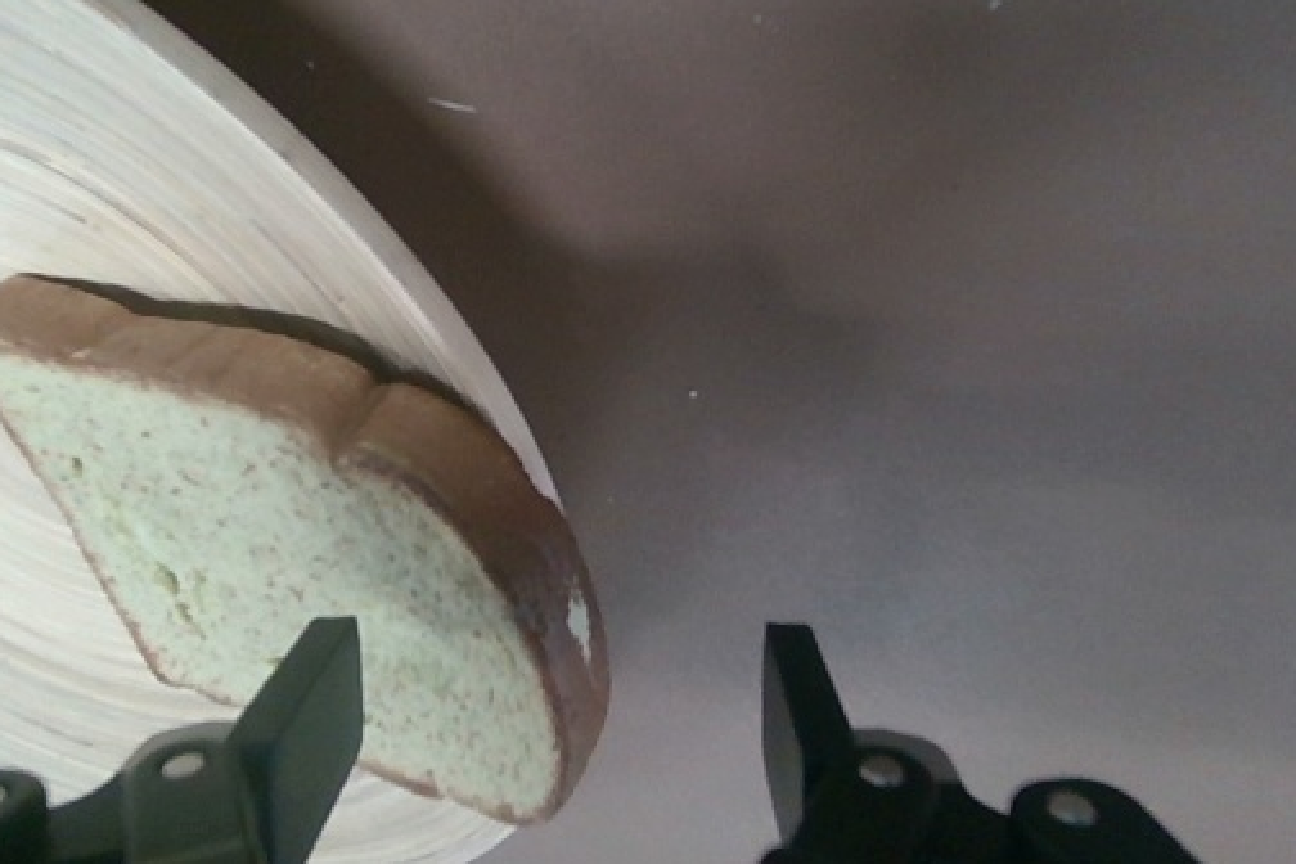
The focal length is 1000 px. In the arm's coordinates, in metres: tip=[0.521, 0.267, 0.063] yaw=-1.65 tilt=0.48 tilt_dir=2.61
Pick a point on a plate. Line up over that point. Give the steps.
Plate: at (6, 122)
Where the gripper would land: (600, 572)
Offset right in the picture ≈ -0.119 m
Offset up in the picture ≈ 0.070 m
Picture right, in the arm's axes = (cos(yaw), sin(yaw)) = (cos(-1.65), sin(-1.65)) = (-0.079, -0.997)
Picture up, in the arm's axes = (-sin(yaw), cos(yaw)) = (0.997, -0.079)
Move = offset right × picture right + offset up × picture up = -0.119 × (-0.079, -0.997) + 0.070 × (0.997, -0.079) = (0.079, 0.113) m
Target = tip + move = (0.521, 0.267) + (0.079, 0.113) = (0.600, 0.380) m
Length of the move = √(0.079² + 0.113²) = 0.138 m
Lined up already (within 0.02 m)? 0.138 ≥ 0.02, so no
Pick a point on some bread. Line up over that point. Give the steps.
Bread: at (248, 489)
Where the gripper would land: (600, 572)
Offset right in the picture ≈ -0.068 m
Offset up in the picture ≈ 0.010 m
Picture right, in the arm's axes = (cos(yaw), sin(yaw)) = (cos(-1.65), sin(-1.65)) = (-0.079, -0.997)
Picture up, in the arm's axes = (-sin(yaw), cos(yaw)) = (0.997, -0.079)
Move = offset right × picture right + offset up × picture up = -0.068 × (-0.079, -0.997) + 0.010 × (0.997, -0.079) = (0.015, 0.067) m
Target = tip + move = (0.521, 0.267) + (0.015, 0.067) = (0.536, 0.334) m
Length of the move = √(0.015² + 0.067²) = 0.069 m
Lined up already (within 0.02 m)? 0.069 ≥ 0.02, so no
